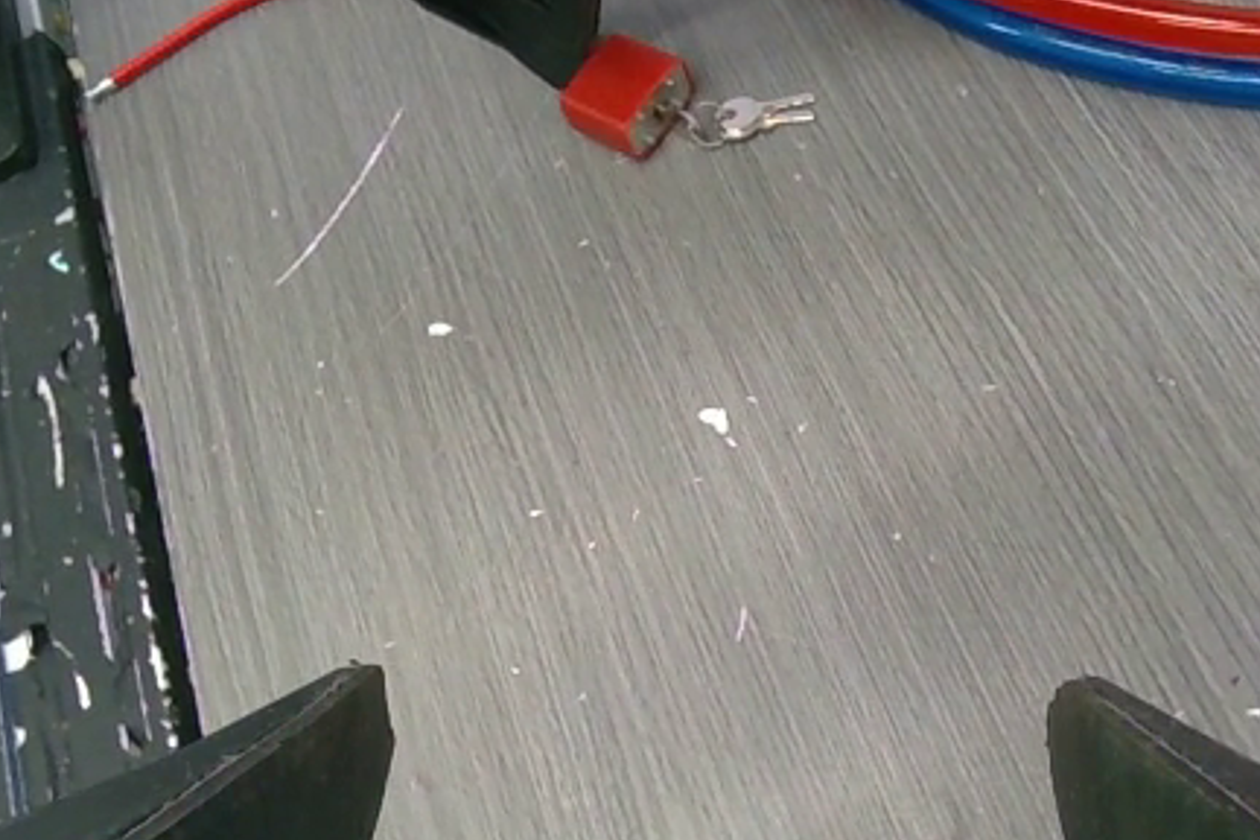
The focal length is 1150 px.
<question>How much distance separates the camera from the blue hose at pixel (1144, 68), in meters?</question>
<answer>0.337m.</answer>
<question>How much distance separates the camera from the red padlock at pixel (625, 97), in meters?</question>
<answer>0.370m.</answer>
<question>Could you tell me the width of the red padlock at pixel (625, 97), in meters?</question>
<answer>0.036m wide.</answer>
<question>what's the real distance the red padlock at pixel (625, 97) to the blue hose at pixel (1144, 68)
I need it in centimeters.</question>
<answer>Just about 16.0cm.</answer>
